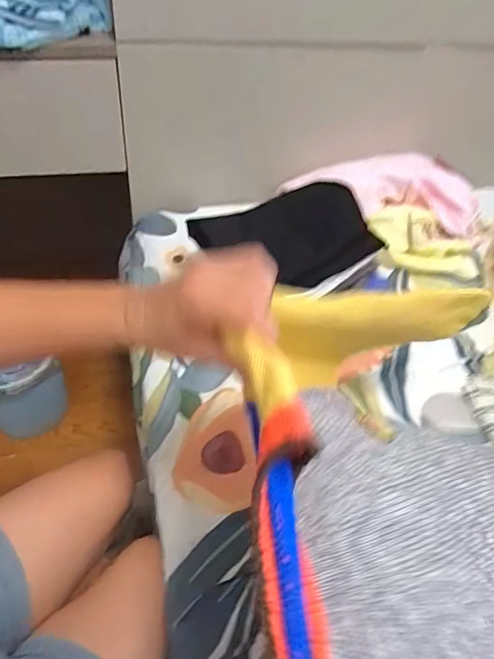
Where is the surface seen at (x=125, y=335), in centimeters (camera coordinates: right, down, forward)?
(-9.5, 0.9, 34.5)

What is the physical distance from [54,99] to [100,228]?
0.774ft

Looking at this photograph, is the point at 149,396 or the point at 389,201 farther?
the point at 389,201

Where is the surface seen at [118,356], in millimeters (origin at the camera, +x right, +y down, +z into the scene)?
(-379, 95, 1308)

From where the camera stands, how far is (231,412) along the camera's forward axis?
2.029ft

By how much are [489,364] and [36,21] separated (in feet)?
2.686

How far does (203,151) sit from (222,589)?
669mm

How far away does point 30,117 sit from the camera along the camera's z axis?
0.758 meters

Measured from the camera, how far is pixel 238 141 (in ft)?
2.642

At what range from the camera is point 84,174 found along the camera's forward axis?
2.768 feet

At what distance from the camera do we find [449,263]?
0.861 m

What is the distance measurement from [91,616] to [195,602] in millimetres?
142

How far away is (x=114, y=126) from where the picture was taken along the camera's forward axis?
0.795 meters

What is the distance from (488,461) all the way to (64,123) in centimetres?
76.9

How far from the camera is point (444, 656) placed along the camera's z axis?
0.267 meters

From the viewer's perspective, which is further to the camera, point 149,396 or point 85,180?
point 85,180

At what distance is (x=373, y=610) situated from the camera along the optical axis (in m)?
0.271

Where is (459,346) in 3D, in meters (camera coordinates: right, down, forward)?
(0.323, 0.040, 0.753)

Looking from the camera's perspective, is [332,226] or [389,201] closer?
[332,226]

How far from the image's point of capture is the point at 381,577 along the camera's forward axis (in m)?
0.284

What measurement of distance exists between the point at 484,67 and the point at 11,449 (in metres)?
1.245
